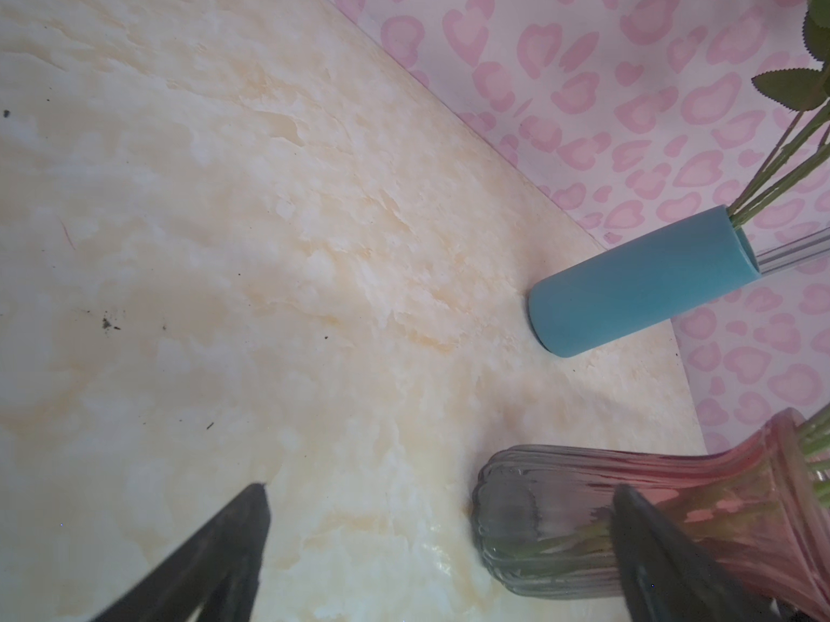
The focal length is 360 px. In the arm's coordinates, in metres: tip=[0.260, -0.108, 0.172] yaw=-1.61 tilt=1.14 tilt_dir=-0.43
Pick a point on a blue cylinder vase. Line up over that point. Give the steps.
Blue cylinder vase: at (644, 283)
Spot straight below the gripper: (244, 519)
Gap right in the picture: about 0.289 m
Gap up in the picture: about 0.189 m
Picture right, in the arm's axes = (cos(yaw), sin(yaw)) = (cos(-1.61), sin(-1.61)) = (-0.039, -0.999)
Picture up, in the arm's axes = (-sin(yaw), cos(yaw)) = (0.999, -0.039)
Move = gap right * picture right + gap up * picture up = 0.289 * (-0.039, -0.999) + 0.189 * (0.999, -0.039) = (0.178, -0.296) m
Goal = tip + move = (0.260, -0.108) + (0.178, -0.296) = (0.438, -0.404) m
Length of the move = sqrt(0.178^2 + (-0.296)^2) = 0.345 m
Already lined up (within 0.02 m)? 0.345 >= 0.02, so no
